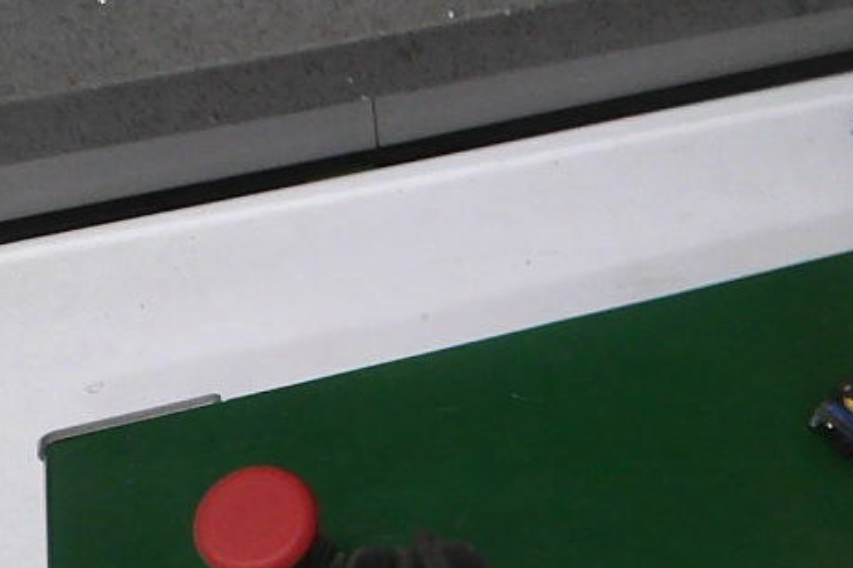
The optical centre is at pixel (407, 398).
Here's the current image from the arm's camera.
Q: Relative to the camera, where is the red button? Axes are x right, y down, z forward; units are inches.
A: (-2.0, 1.5, 12.0)
